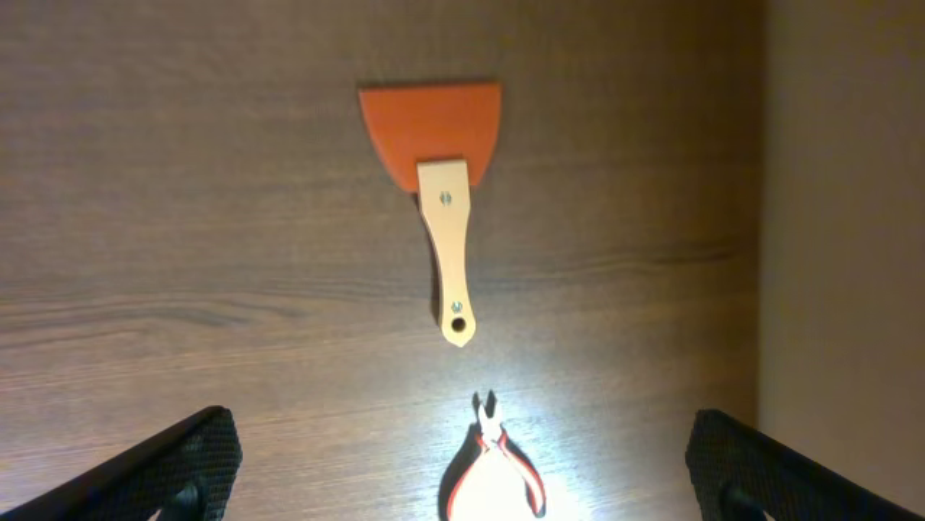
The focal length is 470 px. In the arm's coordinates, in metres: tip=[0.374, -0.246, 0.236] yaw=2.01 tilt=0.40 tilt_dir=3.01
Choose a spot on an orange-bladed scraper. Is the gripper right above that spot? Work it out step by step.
Orange-bladed scraper: at (431, 123)
Spot straight below the gripper: (381, 276)
Gap right in the image ≈ 0.035 m
Gap up in the image ≈ 0.106 m
Image right, in the arm's axes = (cos(yaw), sin(yaw)) = (cos(2.01), sin(2.01)) = (-0.425, 0.905)
Image up, in the arm's axes = (-sin(yaw), cos(yaw)) = (-0.905, -0.425)
Move = gap right * image right + gap up * image up = 0.035 * (-0.425, 0.905) + 0.106 * (-0.905, -0.425) = (-0.111, -0.013) m
Target = tip + move = (0.374, -0.246) + (-0.111, -0.013) = (0.263, -0.259) m
Distance to move = sqrt((-0.111)^2 + (-0.013)^2) = 0.112 m
Lined up (within 0.02 m)? 0.112 >= 0.02, so no
